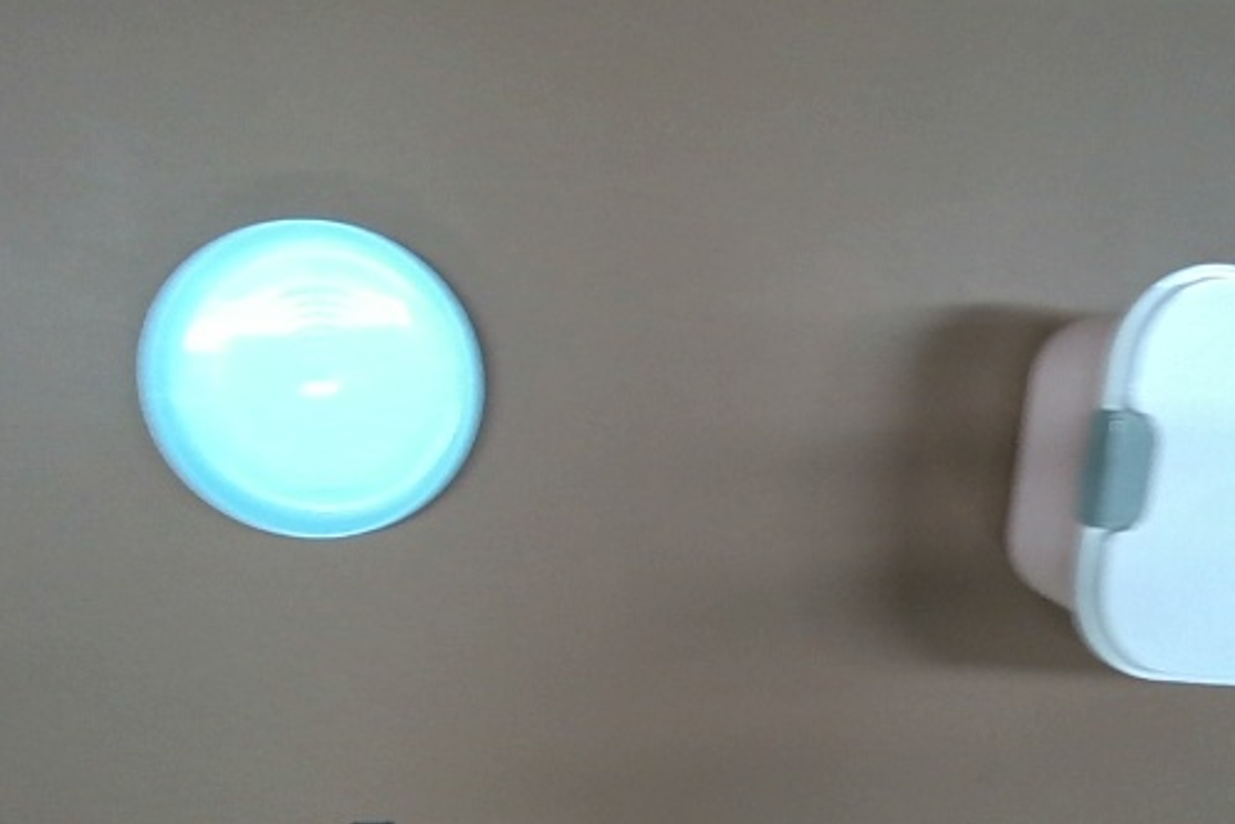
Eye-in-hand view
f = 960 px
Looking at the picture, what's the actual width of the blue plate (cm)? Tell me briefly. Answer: Around 19.3 centimetres across.
